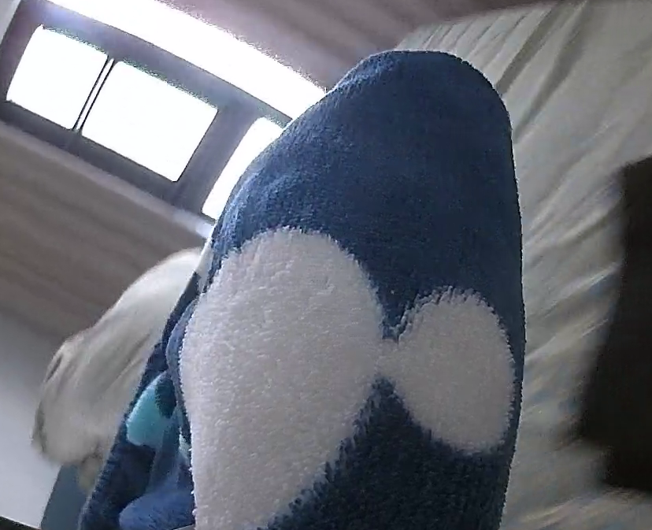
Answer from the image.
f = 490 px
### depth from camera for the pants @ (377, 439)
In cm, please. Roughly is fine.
7 centimetres

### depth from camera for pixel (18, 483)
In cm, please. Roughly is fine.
159 centimetres

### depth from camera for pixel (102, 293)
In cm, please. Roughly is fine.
229 centimetres

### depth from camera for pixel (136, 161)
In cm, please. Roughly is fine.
225 centimetres

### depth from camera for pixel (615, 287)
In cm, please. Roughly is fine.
22 centimetres

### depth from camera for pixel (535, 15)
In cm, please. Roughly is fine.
49 centimetres

